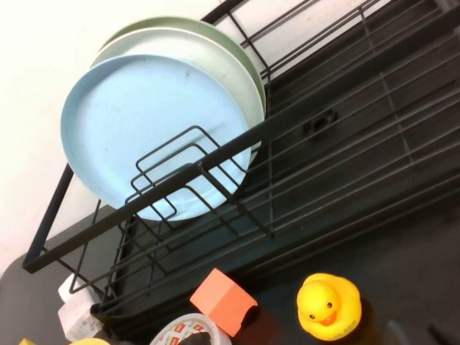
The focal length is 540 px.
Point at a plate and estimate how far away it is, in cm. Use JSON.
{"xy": [129, 105], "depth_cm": 52.5}
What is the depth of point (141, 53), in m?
0.48
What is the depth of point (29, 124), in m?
0.77
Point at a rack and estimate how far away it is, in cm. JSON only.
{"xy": [402, 85], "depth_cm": 50.2}
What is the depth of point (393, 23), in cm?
57.1
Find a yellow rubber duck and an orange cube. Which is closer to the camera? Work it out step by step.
Yellow rubber duck: pixel (328, 301), depth ≈ 37.7 cm
Orange cube: pixel (220, 298), depth ≈ 44.6 cm
Depths: 37.7 < 44.6
Closer to the camera: yellow rubber duck
